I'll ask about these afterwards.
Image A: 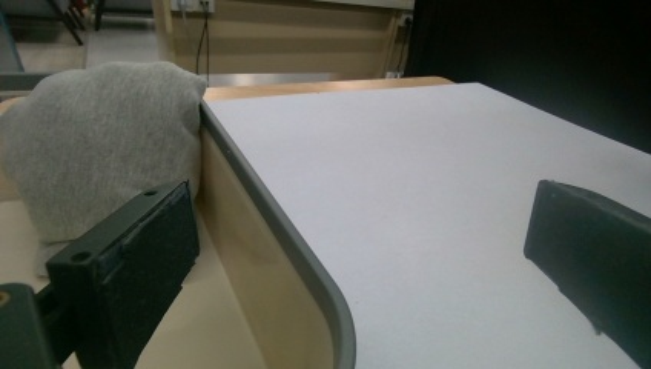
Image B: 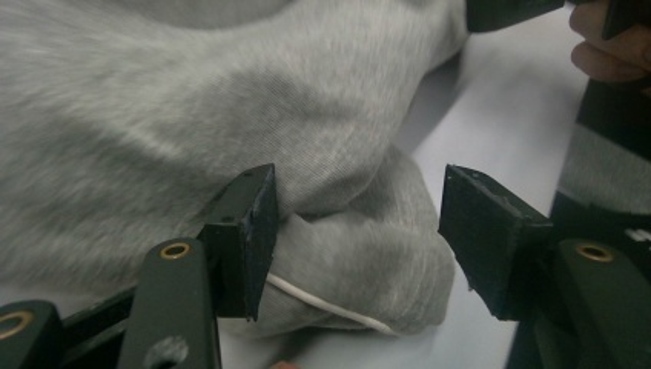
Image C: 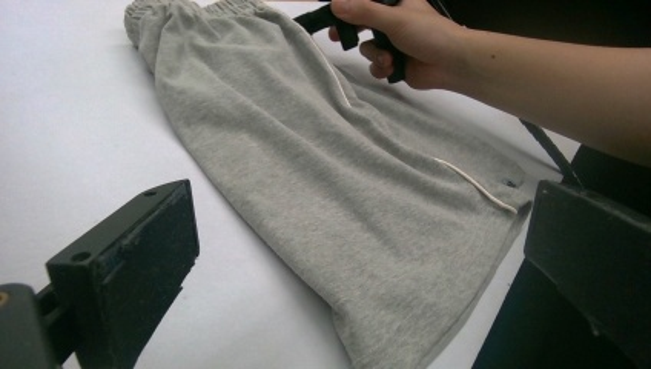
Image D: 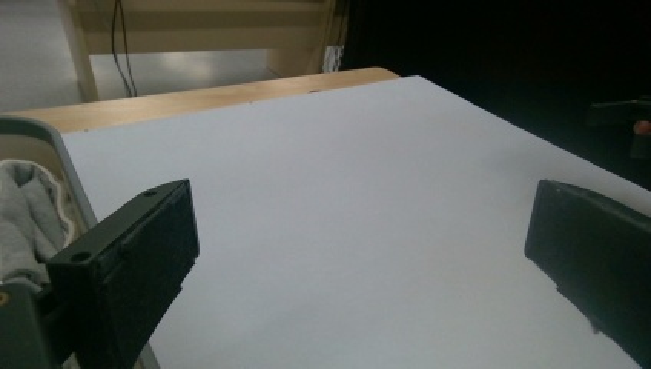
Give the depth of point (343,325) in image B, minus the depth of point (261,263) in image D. -14.4cm
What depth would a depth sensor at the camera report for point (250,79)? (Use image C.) around 28.7cm
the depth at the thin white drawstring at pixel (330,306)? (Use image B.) around 11.3cm
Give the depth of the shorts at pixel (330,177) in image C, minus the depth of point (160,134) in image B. 14.1cm
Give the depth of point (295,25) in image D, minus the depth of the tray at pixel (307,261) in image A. 166.5cm
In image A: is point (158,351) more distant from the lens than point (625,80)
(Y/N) N
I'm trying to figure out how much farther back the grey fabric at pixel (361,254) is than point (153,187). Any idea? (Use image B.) around 2.8cm
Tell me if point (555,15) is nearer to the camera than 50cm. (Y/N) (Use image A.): N
